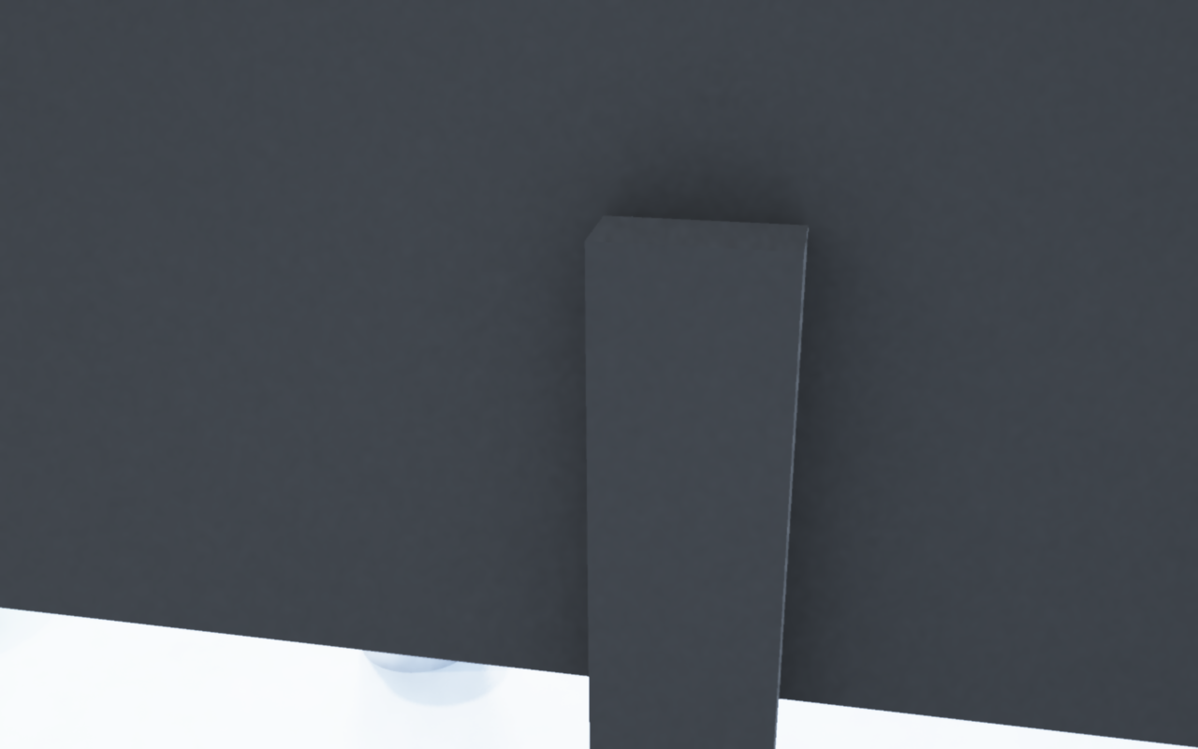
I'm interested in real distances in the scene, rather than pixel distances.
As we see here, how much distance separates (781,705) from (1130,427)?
0.30m

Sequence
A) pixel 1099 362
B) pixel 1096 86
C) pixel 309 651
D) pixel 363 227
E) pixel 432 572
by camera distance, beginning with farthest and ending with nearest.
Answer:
pixel 309 651
pixel 432 572
pixel 363 227
pixel 1099 362
pixel 1096 86

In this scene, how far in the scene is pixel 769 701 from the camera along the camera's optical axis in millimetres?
355

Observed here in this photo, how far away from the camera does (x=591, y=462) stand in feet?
1.11

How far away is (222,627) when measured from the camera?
0.42 m

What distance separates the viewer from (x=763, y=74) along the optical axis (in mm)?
316

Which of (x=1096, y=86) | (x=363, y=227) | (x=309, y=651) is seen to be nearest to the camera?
(x=1096, y=86)

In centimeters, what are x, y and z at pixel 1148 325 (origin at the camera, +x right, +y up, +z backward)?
(14.2, 1.3, -32.0)

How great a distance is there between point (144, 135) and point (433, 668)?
0.34 m

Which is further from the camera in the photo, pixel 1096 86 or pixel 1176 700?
pixel 1176 700

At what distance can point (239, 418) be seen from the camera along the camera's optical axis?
38.6 centimetres

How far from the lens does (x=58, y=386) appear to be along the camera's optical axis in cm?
39.5

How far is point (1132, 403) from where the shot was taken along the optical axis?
0.33 meters

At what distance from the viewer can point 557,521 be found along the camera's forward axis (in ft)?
1.24

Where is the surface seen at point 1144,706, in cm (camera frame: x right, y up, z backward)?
(15.9, -9.7, -36.2)

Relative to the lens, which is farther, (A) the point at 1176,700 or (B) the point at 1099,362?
(A) the point at 1176,700

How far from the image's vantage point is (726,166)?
1.070 feet

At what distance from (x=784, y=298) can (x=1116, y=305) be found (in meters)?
0.09

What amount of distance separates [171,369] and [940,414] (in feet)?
0.76

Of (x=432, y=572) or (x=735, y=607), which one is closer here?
(x=735, y=607)

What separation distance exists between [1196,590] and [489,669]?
1.173 ft

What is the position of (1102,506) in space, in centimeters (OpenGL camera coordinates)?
(13.9, -3.7, -34.1)

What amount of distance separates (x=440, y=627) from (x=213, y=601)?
79 mm
